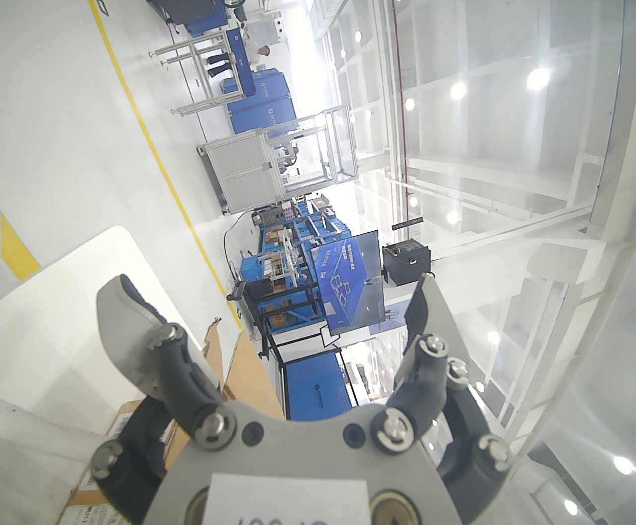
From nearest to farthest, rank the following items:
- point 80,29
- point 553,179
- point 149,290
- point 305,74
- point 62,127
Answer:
point 149,290 < point 62,127 < point 80,29 < point 553,179 < point 305,74

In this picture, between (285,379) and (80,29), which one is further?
(285,379)

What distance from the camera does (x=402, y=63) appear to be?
224.04 inches

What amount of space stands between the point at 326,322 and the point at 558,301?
11.768 ft

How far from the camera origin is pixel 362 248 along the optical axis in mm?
2792

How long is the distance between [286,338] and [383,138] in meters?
6.49

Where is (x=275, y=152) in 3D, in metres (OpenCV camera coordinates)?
(-0.390, -1.560, 3.241)

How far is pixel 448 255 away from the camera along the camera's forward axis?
13.114 feet

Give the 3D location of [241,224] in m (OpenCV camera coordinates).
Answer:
(-1.066, -0.705, 4.040)

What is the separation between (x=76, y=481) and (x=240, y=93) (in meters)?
3.01

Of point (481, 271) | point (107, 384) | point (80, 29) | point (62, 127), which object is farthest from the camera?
point (481, 271)

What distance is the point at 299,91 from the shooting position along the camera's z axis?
282.71 inches

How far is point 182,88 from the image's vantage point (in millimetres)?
2844

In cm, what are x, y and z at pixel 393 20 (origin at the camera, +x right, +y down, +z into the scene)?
(216.7, -592.0, 528.8)

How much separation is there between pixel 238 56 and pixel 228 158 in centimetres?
106.9

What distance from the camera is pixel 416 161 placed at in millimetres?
5948

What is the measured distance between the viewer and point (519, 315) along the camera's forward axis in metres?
4.02

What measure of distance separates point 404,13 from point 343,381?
7.97 metres

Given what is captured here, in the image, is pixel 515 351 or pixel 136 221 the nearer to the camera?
pixel 136 221

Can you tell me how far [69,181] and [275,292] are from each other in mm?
2398

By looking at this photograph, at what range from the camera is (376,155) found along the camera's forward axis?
690.6 cm

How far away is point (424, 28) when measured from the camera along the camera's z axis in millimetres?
4612

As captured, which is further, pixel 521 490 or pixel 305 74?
pixel 305 74
